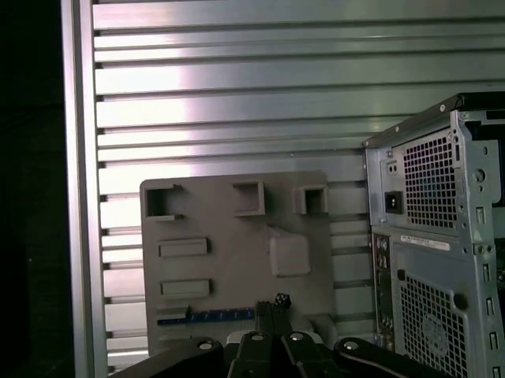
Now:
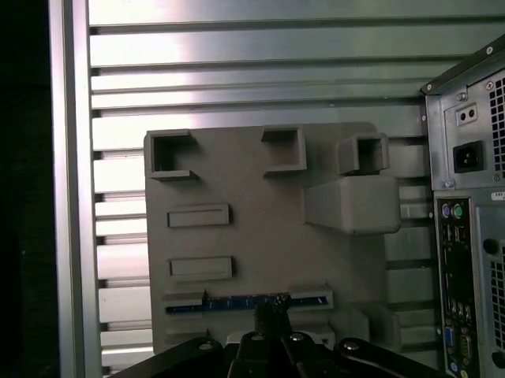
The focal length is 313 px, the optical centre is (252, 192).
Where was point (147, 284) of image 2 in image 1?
[143, 300]
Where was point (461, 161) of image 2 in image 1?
[389, 204]
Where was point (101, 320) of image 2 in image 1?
[107, 329]
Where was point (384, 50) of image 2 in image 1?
[334, 111]
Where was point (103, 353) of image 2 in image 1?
[109, 355]
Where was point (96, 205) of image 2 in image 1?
[103, 238]
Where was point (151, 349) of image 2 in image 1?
[146, 352]
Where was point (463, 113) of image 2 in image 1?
[390, 166]
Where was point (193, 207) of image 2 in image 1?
[179, 241]
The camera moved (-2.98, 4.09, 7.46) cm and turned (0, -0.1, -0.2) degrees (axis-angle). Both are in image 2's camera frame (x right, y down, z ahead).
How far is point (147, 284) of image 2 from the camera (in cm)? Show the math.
Match in image 1: (143, 300)
Lens distortion: small
With the camera's turn undone = (143, 300) rotated by (0, 0.1, 0.2) degrees = (143, 300)
Shift in y = 300 − 284 = 16 px
Pixels from centre = 300 − 192 = 108 px
Depth = (focal length × move down − pixels from centre × move ahead) ÷ shift = (313 × 4.09 − 108 × 7.46) ÷ 16 = (1280.17 − 805.68) ÷ 16 = 474.49 ÷ 16 = 29.7 cm
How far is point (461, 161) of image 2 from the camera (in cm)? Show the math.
Match in image 1: (389, 204)
Lens distortion: small
With the camera's turn undone = (389, 204) rotated by (0, 0.1, 0.2) degrees = (390, 204)
Shift in x = 390 − 461 = -71 px
Pixels from centre = 390 − 252 = 138 px
Depth = (focal length × move right − pixels from centre × move ahead) ÷ shift = (313 × (-2.98) − 138 × 7.46) ÷ (-71) = (-932.74 − 1029.48) ÷ (-71) = -1962.22 ÷ (-71) = 27.6 cm
